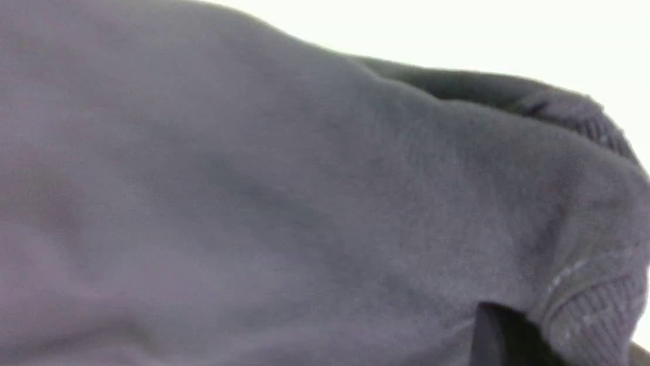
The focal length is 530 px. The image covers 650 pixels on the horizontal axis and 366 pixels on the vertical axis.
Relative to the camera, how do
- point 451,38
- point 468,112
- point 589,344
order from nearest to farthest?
point 589,344 → point 468,112 → point 451,38

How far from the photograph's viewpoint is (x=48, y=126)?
0.191 m

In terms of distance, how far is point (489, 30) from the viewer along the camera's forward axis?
216 millimetres

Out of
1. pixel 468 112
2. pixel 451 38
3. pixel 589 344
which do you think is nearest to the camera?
pixel 589 344

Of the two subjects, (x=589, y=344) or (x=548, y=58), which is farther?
(x=548, y=58)

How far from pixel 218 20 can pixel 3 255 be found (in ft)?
0.381

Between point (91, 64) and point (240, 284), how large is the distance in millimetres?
93

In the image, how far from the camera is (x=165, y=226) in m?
0.185

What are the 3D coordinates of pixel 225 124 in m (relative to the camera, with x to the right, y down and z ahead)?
(-0.034, -0.020, 0.179)

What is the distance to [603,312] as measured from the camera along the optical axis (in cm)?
9.5

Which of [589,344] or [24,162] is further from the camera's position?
[24,162]

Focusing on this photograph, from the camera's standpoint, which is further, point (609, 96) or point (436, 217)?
point (609, 96)

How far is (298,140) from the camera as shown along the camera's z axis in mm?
171

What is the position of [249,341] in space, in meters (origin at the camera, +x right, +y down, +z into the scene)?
(-0.026, 0.056, 0.186)

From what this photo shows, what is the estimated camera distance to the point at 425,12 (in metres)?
0.213

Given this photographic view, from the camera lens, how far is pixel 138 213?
7.37 inches

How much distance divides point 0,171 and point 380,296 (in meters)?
0.143

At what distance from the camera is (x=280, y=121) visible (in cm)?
17.3

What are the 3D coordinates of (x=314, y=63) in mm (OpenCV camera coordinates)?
(-3, -37, 168)

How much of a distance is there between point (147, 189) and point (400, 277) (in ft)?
0.304

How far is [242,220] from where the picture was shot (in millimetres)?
180

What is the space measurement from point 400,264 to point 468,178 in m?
0.035

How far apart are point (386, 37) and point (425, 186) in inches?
3.30
